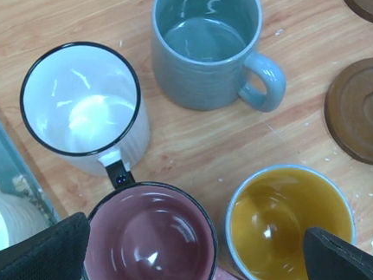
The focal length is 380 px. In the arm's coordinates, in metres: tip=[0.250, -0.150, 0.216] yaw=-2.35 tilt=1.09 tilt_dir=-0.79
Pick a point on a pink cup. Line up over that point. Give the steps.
Pink cup: at (150, 249)
Spot straight below the gripper: (193, 248)
Gap right in the picture ≈ -0.039 m
Gap up in the picture ≈ -0.002 m
Picture right, in the arm's axes = (cos(yaw), sin(yaw)) = (cos(-2.35), sin(-2.35)) = (-0.703, -0.711)
Picture up, in the arm's axes = (-sin(yaw), cos(yaw)) = (0.711, -0.703)
Move = gap right × picture right + gap up × picture up = -0.039 × (-0.703, -0.711) + (-0.002) × (0.711, -0.703) = (0.026, 0.029) m
Target = tip + move = (0.250, -0.150) + (0.026, 0.029) = (0.276, -0.121) m
Distance to move = √(0.026² + 0.029²) = 0.039 m
Lined up before the move (within 0.02 m)? 0.039 ≥ 0.02, so no
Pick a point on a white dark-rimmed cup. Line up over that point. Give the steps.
White dark-rimmed cup: at (83, 100)
Spot straight below the gripper: (193, 248)
Gap right in the picture ≈ -0.098 m
Gap up in the picture ≈ 0.124 m
Picture right, in the arm's axes = (cos(yaw), sin(yaw)) = (cos(-2.35), sin(-2.35)) = (-0.703, -0.711)
Picture up, in the arm's axes = (-sin(yaw), cos(yaw)) = (0.711, -0.703)
Move = gap right × picture right + gap up × picture up = -0.098 × (-0.703, -0.711) + 0.124 × (0.711, -0.703) = (0.157, -0.017) m
Target = tip + move = (0.250, -0.150) + (0.157, -0.017) = (0.407, -0.167) m
Distance to move = √(0.157² + (-0.017)²) = 0.158 m
Lined up before the move (within 0.02 m)? 0.158 ≥ 0.02, so no
